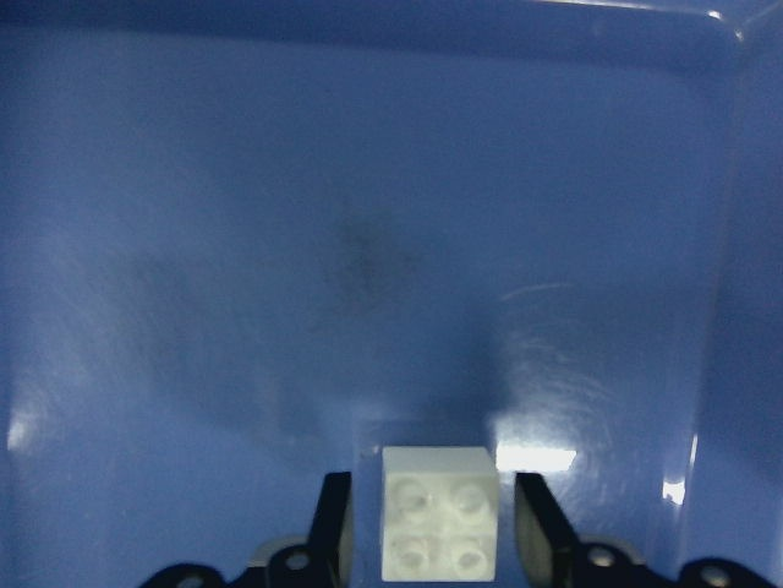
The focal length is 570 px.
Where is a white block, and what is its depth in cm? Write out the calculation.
Location: (438, 523)
Endpoints: (383, 513), (497, 514)
Size in the image = sqrt((497 - 383)^2 + (514 - 513)^2) = 114 px
Actual size ≈ 3.2 cm
Depth = focal length * actual size / size in the image = 570 * 3.2 / 114 = 16.0 cm
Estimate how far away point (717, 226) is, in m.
0.170
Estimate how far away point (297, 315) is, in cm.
16.9
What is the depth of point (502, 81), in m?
0.163
